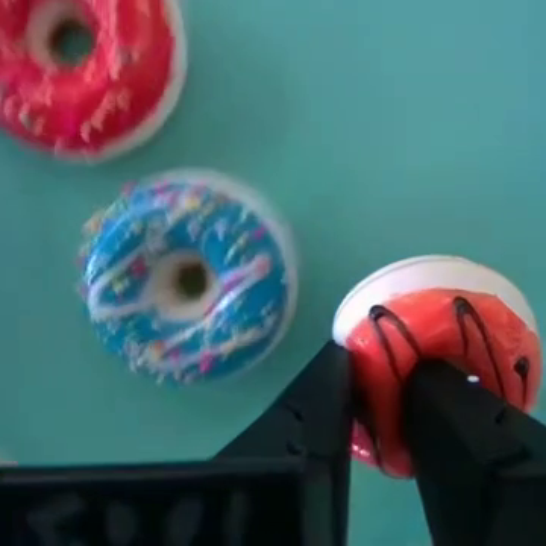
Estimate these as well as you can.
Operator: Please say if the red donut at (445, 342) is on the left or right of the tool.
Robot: right
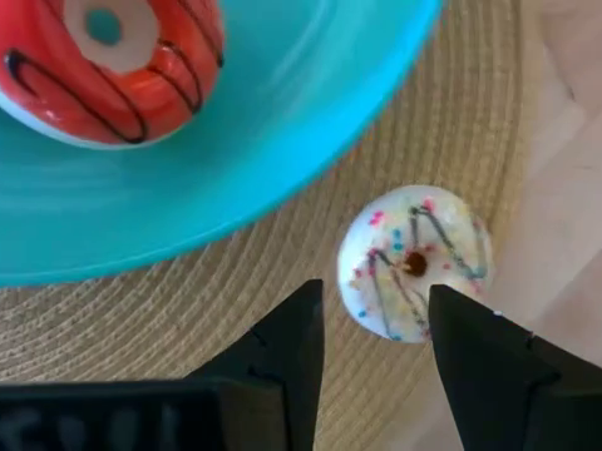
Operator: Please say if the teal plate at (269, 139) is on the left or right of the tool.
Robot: left
